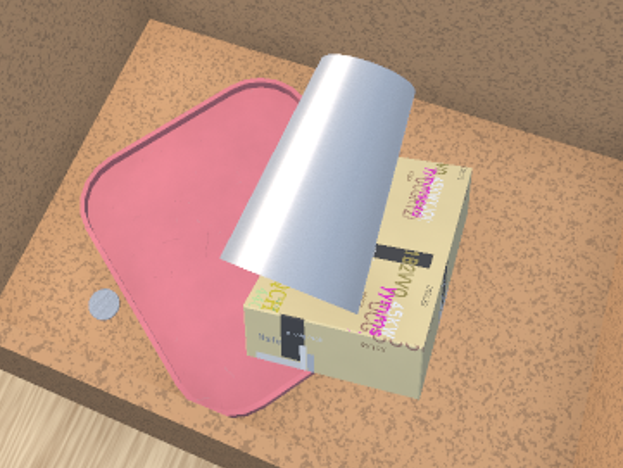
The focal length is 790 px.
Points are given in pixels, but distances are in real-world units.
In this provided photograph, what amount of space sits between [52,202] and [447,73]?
0.299 meters

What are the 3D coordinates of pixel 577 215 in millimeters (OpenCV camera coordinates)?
(182, -15, 571)

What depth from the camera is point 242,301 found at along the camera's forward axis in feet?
1.784

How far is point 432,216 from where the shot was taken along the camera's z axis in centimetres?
48.4

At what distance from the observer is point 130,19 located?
58.9 cm

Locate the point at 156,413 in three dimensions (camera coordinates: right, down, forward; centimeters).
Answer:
(-5.9, 6.7, 30.8)

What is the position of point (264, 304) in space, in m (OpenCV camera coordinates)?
(-0.025, 0.036, 0.421)

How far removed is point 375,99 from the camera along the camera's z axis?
0.375 m

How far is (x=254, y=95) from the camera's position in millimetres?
598

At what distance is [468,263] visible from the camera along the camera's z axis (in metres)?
0.558

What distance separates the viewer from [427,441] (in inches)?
20.43

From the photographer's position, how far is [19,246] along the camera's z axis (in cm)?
54.7

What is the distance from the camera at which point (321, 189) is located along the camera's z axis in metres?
0.366
